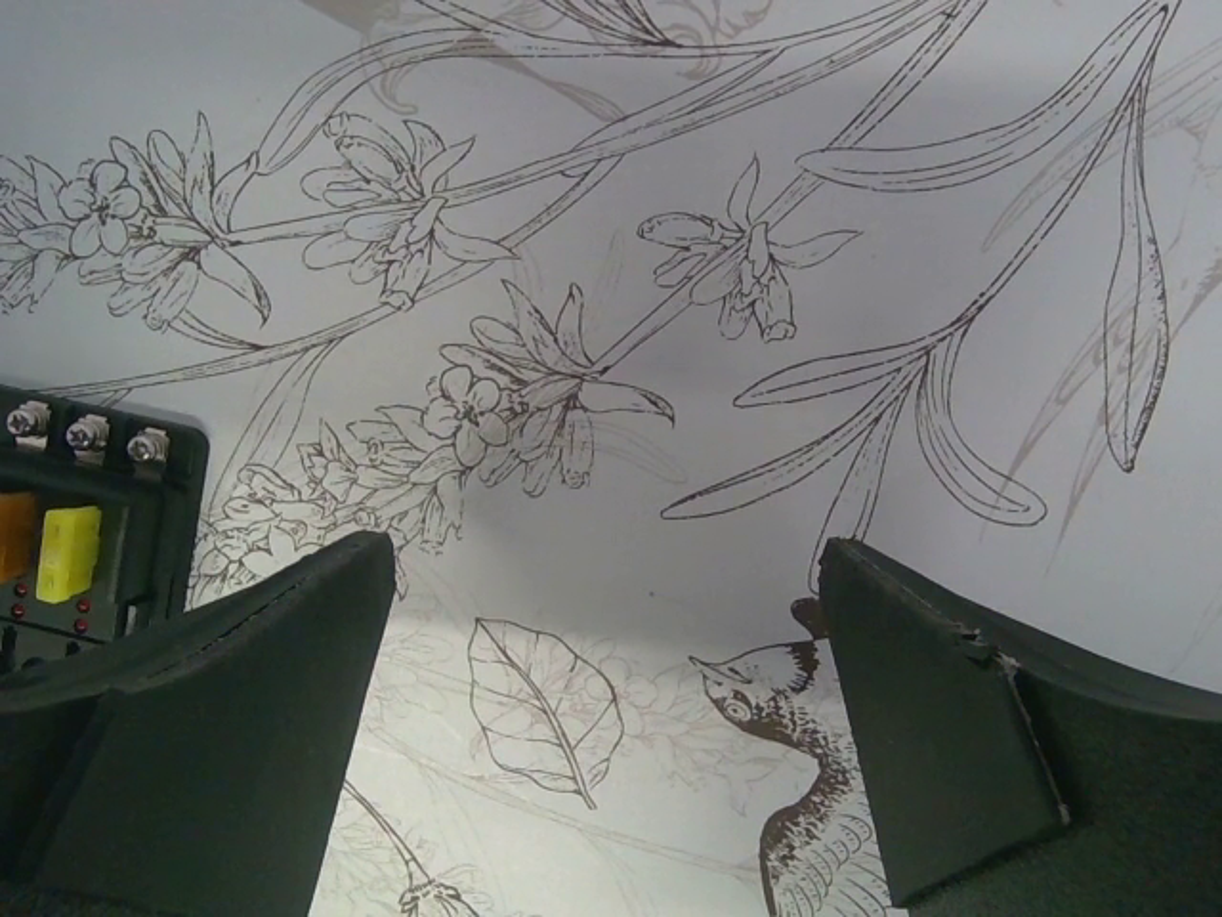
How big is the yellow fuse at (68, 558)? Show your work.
Physical span ≈ 1.9 cm
Opposite edges: (64, 600), (74, 509)
Span in the image = √((74 - 64)² + (600 - 509)²) = 92 px
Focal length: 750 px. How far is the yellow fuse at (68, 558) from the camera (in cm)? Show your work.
Distance from the camera = focal length · physical span / span in the image = 750 · 1.9 / 92 = 15.5 cm
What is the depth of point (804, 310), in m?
0.16
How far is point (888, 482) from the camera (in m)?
0.16
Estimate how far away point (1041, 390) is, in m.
0.16
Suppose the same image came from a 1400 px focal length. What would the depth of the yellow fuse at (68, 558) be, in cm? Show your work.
Distance from the camera = focal length · physical span / span in the image = 1400 · 1.9 / 92 = 28.9 cm
